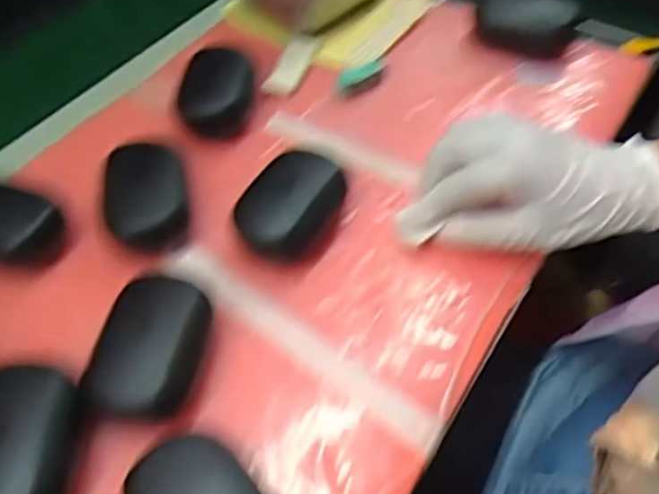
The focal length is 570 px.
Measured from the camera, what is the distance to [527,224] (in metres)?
0.335

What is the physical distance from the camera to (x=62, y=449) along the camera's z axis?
0.277m

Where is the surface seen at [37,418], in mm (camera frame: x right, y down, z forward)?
(-146, 85, 282)

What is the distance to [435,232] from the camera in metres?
0.359

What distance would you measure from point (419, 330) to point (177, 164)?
0.631 feet

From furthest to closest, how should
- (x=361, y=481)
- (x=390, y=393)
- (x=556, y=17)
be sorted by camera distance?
(x=556, y=17), (x=390, y=393), (x=361, y=481)

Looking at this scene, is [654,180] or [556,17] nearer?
[654,180]

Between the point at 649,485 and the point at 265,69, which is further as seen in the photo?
the point at 265,69

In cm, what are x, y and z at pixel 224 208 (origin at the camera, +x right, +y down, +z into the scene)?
(-7.0, -2.6, 38.3)

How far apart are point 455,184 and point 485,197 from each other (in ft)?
0.064

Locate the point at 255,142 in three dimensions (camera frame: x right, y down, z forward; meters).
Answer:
(-0.053, -0.076, 0.415)

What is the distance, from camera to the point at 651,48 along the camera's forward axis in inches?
19.69

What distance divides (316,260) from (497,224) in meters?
0.111

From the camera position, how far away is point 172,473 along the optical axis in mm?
258

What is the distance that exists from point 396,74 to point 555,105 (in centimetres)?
13.1

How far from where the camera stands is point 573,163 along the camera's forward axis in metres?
0.330

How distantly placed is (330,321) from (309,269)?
0.037 m

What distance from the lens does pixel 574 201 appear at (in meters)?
0.326

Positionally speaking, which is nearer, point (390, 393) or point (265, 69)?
point (390, 393)

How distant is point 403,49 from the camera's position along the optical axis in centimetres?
47.2

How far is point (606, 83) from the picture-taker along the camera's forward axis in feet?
1.559

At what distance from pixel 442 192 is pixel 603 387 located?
0.632 feet

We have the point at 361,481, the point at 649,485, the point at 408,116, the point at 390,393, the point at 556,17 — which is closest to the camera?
the point at 649,485
